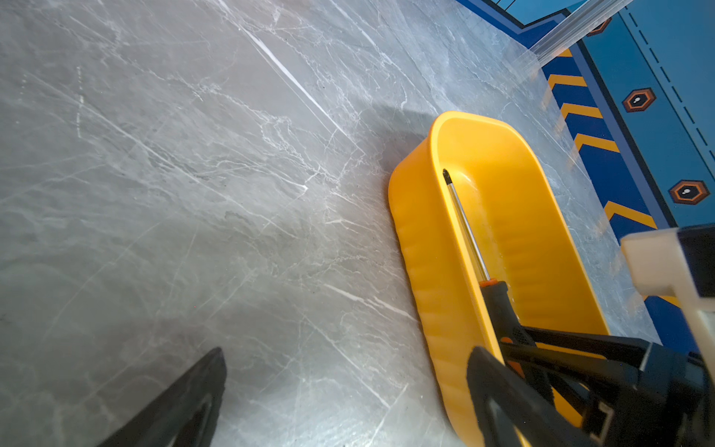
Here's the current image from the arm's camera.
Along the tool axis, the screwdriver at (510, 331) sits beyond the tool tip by 0.076 m.
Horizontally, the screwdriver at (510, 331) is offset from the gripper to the right.
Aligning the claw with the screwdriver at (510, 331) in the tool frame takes 0.126 m to the right and 0.073 m down.
